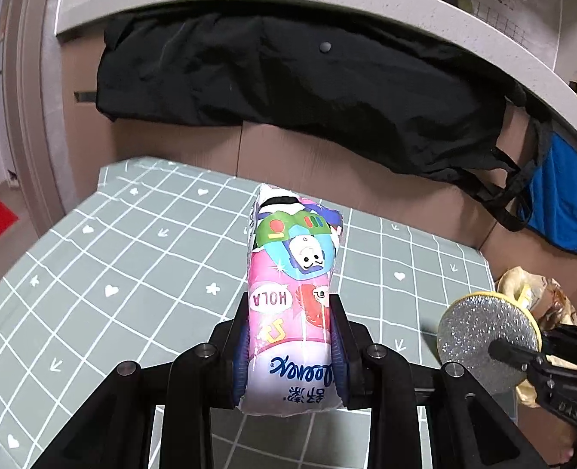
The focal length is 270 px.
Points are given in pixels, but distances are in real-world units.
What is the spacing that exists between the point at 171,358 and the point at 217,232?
161 millimetres

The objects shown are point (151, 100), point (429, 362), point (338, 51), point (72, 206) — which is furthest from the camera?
point (72, 206)

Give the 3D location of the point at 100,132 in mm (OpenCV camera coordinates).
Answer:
(-404, -217, 430)

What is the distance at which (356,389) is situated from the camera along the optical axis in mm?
66

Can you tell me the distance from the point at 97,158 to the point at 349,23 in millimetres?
566

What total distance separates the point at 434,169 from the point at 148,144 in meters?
0.481

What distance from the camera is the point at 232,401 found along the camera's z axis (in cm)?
6.6

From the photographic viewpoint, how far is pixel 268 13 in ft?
0.839

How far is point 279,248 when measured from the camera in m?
0.108

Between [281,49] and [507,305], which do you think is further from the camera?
[281,49]

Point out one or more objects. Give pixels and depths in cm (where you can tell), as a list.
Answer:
- green grid mat [116, 276]: 22.6 cm
- pink cartoon-printed tissue pack [293, 285]: 10.0 cm
- black garment [310, 85]: 28.3 cm
- cardboard wall [211, 152]: 40.6 cm
- blue cloth [567, 206]

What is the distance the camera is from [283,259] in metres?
0.105

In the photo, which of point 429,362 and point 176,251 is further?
point 176,251

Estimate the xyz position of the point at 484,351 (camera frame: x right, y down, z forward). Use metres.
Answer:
(0.147, 0.089, 0.144)

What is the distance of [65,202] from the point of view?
0.523m

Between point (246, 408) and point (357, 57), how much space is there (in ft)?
1.119

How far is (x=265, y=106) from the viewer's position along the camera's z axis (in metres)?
0.339

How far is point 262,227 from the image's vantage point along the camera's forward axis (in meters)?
0.116
